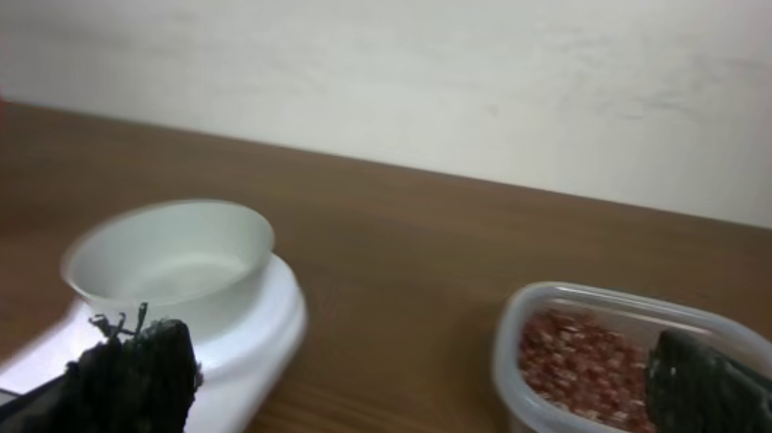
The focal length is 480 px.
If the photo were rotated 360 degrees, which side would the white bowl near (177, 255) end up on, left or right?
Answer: left
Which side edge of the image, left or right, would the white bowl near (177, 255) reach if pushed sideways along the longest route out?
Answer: right
